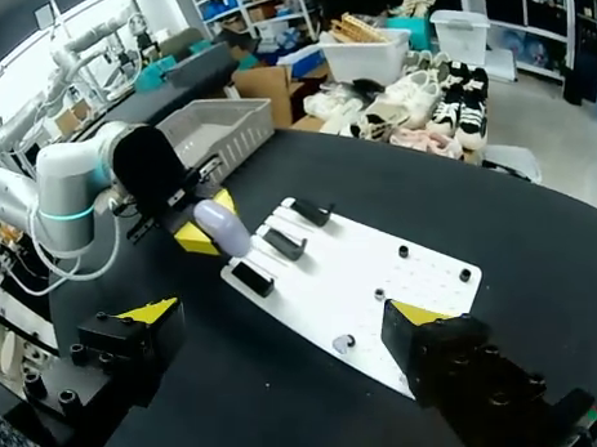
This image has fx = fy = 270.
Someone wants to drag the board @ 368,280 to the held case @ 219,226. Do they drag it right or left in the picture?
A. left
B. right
A
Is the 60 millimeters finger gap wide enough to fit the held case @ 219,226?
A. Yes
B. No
A
